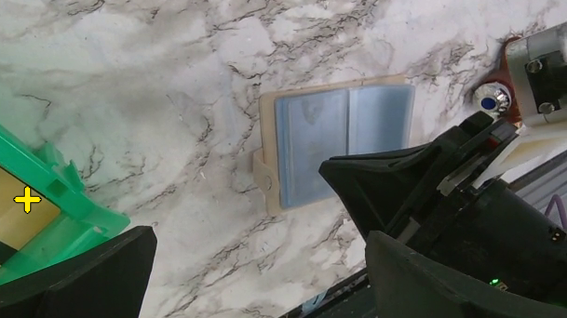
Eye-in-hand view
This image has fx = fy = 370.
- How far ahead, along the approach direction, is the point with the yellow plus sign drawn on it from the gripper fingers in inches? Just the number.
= 2.2
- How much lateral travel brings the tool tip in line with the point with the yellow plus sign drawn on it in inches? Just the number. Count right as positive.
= -5.5
